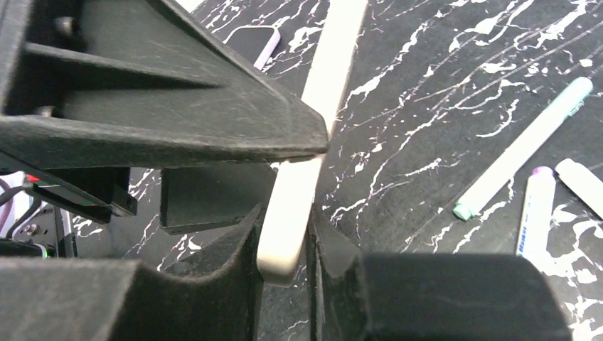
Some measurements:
Query: Length of the straight line joining the mint-capped marker at pixel (523, 145) and the phone case at pixel (255, 42)? Round it.
Result: 30 centimeters
Query: Length of the straight line joining the purple-capped marker at pixel (533, 213) and the spot at (168, 44)? Round it.
Result: 20 centimeters
Query: Length of the straight line joining the spot at (102, 227) and the spot at (424, 61)? Round it.
Result: 38 centimeters
Query: Length of the straight line joining the spot at (98, 110) and the spot at (215, 207)? Round it.
Result: 9 centimeters
